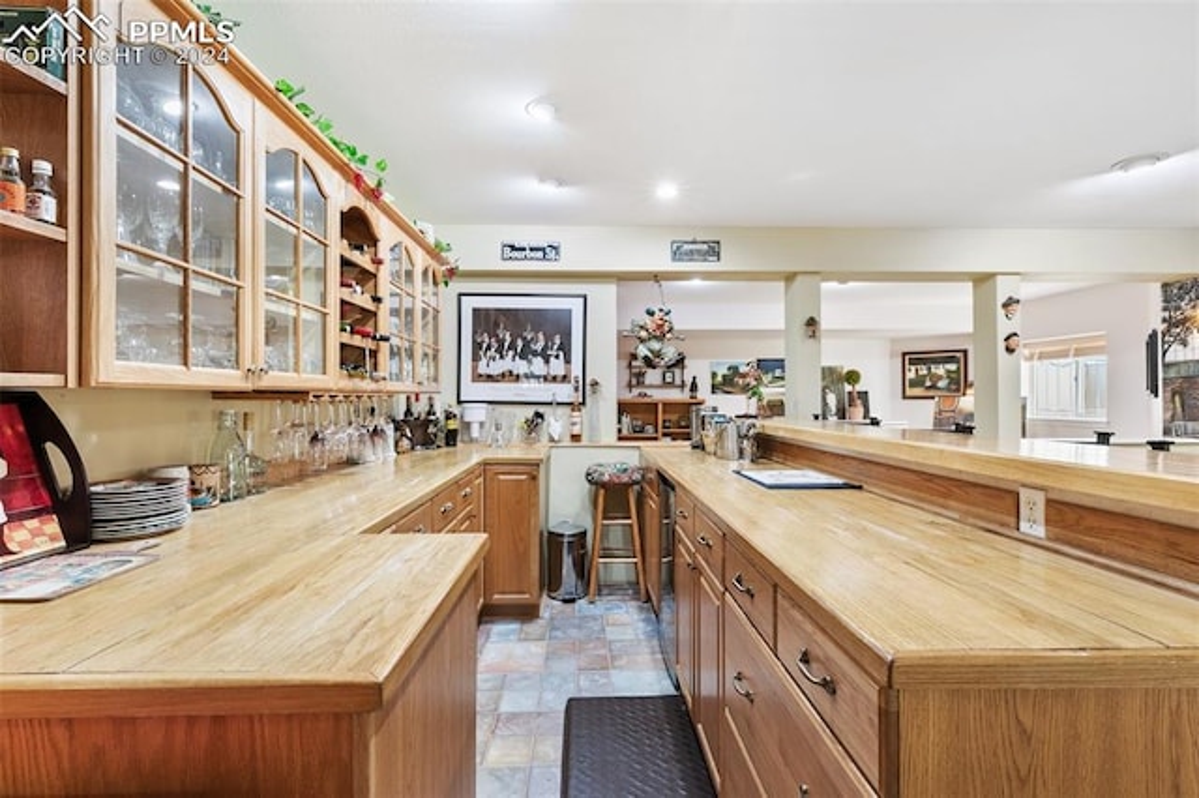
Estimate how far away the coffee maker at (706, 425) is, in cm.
366.2
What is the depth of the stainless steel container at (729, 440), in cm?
306.6
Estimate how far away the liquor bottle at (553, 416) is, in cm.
397.1
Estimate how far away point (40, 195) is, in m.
0.982
